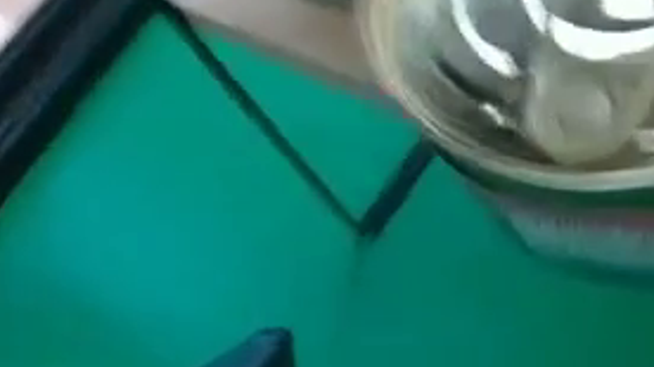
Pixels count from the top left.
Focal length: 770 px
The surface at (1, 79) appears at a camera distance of 52.0 cm.
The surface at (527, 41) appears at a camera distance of 10.9 cm.
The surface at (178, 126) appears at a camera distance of 46.2 cm.
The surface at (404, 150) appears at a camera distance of 37.5 cm.
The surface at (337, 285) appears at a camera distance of 35.0 cm.
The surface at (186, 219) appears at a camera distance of 42.1 cm.
